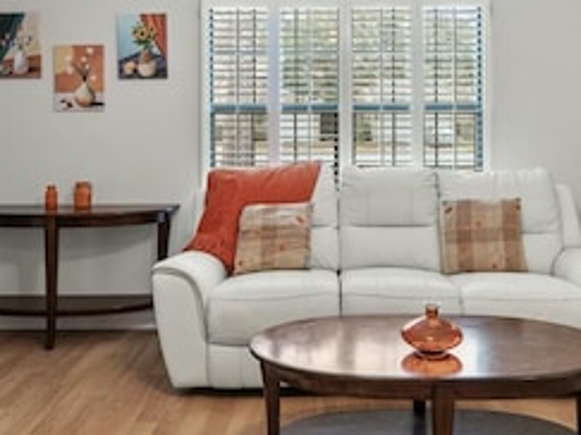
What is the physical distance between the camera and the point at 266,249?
4.84 meters

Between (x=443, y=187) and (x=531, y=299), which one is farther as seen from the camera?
(x=443, y=187)

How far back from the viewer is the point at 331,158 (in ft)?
18.5

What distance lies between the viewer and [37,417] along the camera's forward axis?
162 inches

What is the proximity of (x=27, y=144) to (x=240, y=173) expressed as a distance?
4.68ft

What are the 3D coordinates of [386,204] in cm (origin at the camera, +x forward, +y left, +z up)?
(505, -52, 8)

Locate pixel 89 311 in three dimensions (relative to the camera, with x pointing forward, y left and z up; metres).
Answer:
(5.30, 1.10, -0.51)

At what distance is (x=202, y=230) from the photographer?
16.7ft

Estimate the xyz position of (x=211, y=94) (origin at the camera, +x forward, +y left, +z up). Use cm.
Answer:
(563, 47, 74)

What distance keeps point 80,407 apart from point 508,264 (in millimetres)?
2178

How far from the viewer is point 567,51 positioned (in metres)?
5.59

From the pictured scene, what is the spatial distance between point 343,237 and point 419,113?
104 cm

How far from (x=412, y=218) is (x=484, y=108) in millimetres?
1013

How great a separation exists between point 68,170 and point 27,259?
22.8 inches

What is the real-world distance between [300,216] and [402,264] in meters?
0.59

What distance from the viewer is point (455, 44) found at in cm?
558

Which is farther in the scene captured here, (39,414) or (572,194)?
(572,194)

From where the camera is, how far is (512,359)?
3.21 metres

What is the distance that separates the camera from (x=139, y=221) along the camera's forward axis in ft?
17.4

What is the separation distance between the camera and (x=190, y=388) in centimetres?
445

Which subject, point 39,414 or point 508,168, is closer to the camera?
point 39,414
